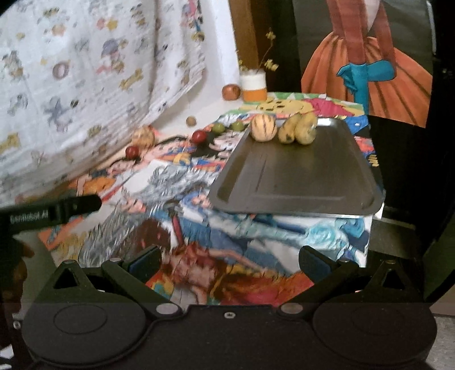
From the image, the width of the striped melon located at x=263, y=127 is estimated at forty-seven millimetres.
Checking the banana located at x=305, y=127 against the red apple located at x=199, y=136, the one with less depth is the banana.
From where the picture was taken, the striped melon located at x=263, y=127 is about three hundred fifty-three millimetres away.
